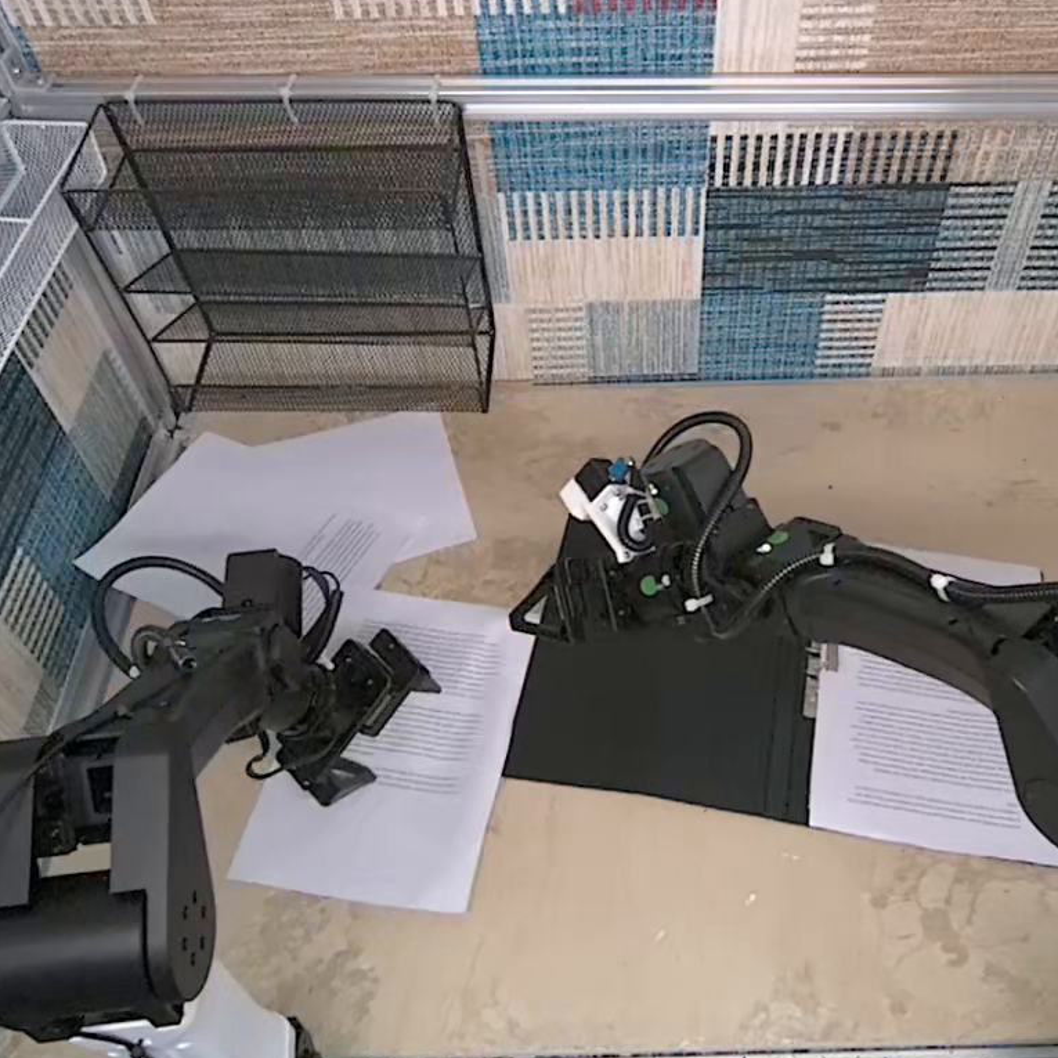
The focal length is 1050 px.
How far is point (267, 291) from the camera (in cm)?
116.7
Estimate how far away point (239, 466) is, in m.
1.18
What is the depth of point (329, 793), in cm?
85.8
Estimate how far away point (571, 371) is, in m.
1.26
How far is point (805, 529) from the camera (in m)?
0.75
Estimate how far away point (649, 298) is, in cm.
118.7
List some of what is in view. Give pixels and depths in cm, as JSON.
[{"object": "black wire mesh shelf", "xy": [268, 256], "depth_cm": 112.1}]
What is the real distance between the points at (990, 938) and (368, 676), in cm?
54.6
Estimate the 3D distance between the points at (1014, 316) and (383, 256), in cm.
71.7
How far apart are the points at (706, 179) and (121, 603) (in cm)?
74.0
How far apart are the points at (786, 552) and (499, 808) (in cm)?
37.3
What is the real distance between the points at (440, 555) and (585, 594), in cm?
30.5
